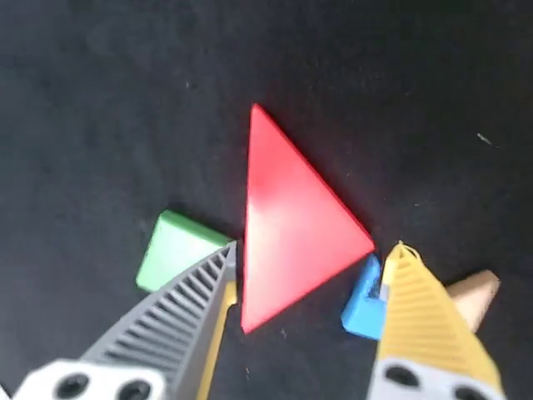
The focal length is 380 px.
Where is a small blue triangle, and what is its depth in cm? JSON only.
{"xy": [363, 302], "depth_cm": 15.3}
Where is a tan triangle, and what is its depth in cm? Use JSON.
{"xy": [474, 291], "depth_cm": 14.8}
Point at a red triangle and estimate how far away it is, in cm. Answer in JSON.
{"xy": [291, 212], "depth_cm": 14.2}
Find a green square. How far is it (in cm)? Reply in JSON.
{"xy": [171, 250], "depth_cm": 15.1}
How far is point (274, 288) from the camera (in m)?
0.154
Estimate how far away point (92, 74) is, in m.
0.134
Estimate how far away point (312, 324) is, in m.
0.167
